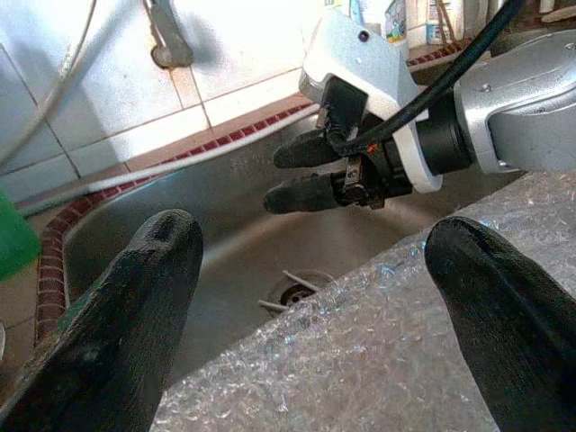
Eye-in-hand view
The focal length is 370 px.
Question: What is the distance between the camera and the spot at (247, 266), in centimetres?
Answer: about 48.8 cm

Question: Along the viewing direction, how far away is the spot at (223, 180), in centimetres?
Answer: about 47.8 cm

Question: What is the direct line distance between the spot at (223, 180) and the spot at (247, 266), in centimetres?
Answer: about 12.0 cm

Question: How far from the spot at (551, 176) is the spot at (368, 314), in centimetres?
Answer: about 15.3 cm

